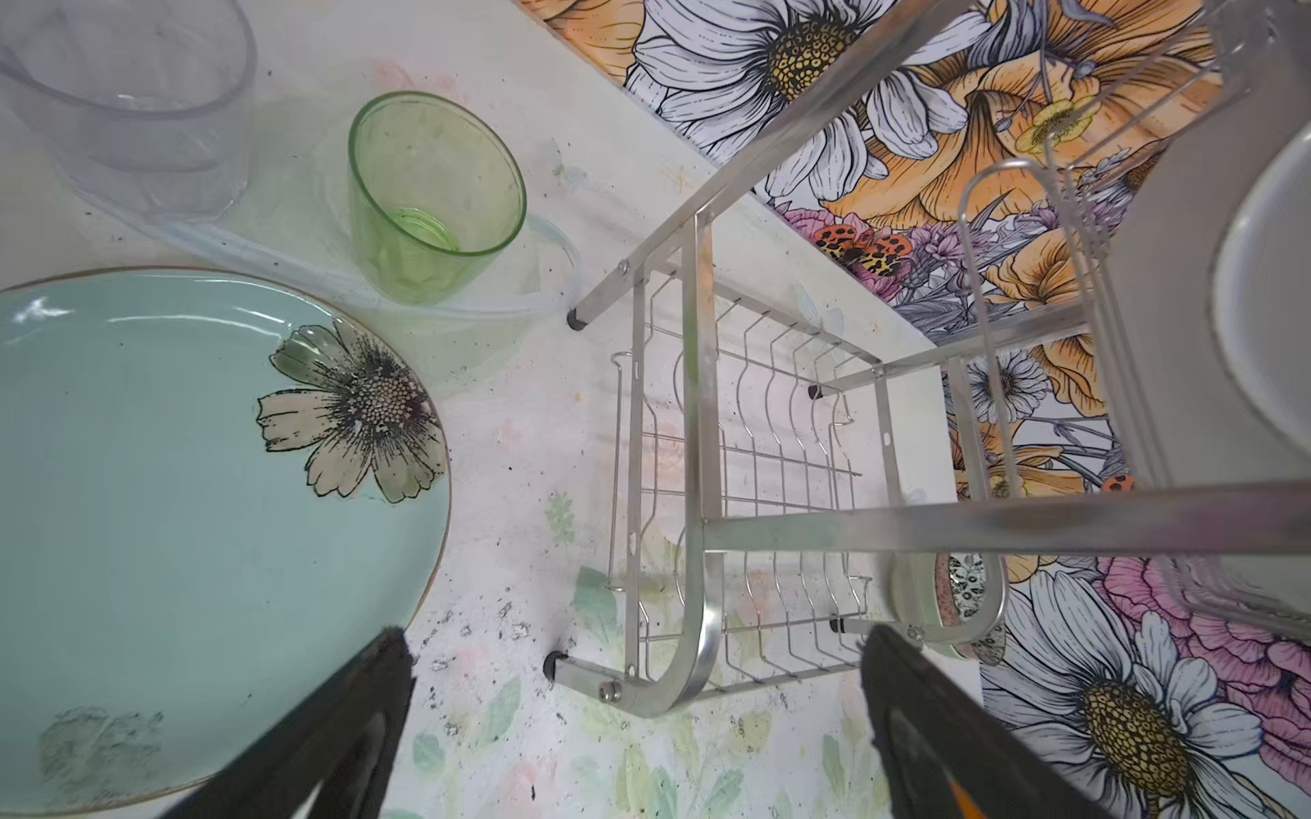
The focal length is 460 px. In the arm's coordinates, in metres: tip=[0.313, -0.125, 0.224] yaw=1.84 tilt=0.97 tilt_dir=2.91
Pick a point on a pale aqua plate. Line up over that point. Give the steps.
Pale aqua plate: pixel (178, 531)
Going straight down, the gripper lands at: (422, 606)
Gap right in the image ≈ -0.104 m
Gap up in the image ≈ 0.033 m
Image right, in the arm's axes = (cos(yaw), sin(yaw)) = (cos(1.84), sin(1.84)) = (-0.266, 0.964)
Image up, in the arm's axes = (-sin(yaw), cos(yaw)) = (-0.964, -0.266)
Move = gap right · image right + gap up · image up = -0.104 · (-0.266, 0.964) + 0.033 · (-0.964, -0.266) = (-0.004, -0.109) m
New position = tip + move = (0.313, -0.125) + (-0.004, -0.109) = (0.309, -0.234) m
Length of the move = √((-0.004)² + (-0.109)²) = 0.109 m
Lined up to begin with (within 0.02 m)? 0.109 ≥ 0.02, so no
